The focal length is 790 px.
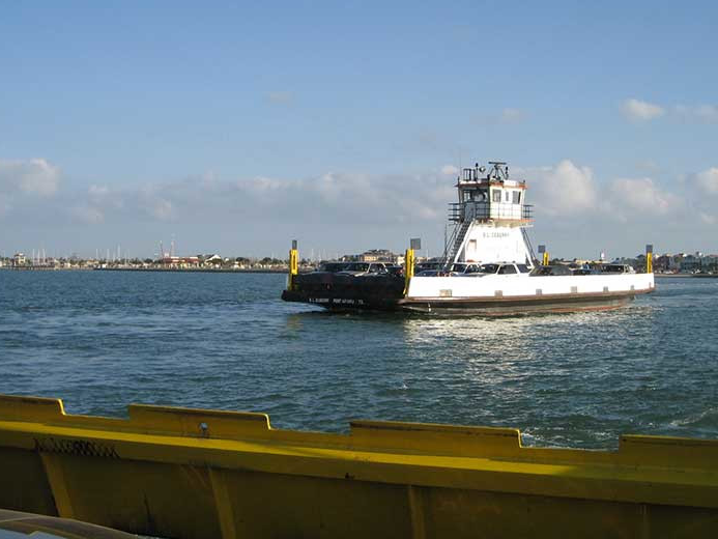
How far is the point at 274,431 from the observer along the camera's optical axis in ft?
19.6

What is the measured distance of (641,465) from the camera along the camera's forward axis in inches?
203

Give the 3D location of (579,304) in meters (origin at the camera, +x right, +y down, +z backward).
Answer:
(11.98, 1.89, -42.71)

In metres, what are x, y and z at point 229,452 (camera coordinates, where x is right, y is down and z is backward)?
(-0.93, 1.32, -5.70)

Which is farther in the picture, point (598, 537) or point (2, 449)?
point (2, 449)

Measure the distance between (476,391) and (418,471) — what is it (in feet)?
40.3

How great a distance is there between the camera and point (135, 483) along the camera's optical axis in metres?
6.12

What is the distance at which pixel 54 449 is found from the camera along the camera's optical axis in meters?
6.17

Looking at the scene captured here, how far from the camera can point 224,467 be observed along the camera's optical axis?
18.8 ft

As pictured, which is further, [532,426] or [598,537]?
[532,426]

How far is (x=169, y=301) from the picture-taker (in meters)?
57.7

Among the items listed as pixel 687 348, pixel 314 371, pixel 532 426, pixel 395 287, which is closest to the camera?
pixel 532 426

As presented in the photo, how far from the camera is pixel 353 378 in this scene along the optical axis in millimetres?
19316

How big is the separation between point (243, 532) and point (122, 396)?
12.0 metres

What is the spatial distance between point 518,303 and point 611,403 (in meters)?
23.4

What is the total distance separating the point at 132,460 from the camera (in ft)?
19.9

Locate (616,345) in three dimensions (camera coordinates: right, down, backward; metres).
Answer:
(8.73, 2.58, -26.60)

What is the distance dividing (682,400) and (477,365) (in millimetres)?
6518

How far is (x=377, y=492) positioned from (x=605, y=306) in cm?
4165

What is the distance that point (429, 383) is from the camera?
18.6m

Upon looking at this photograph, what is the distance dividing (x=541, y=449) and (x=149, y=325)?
3194cm

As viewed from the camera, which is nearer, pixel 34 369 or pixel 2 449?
pixel 2 449

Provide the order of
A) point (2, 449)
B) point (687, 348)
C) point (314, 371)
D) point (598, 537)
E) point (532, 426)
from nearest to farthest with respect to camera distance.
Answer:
1. point (598, 537)
2. point (2, 449)
3. point (532, 426)
4. point (314, 371)
5. point (687, 348)
